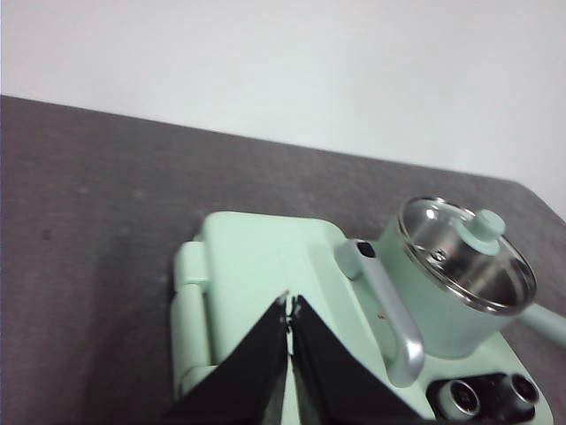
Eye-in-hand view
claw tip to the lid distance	330 millimeters.
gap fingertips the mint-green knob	335 millimeters.
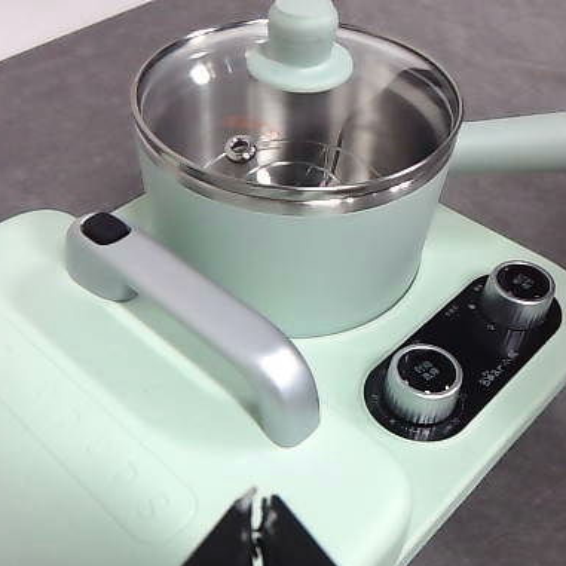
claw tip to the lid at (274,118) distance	244 millimeters.
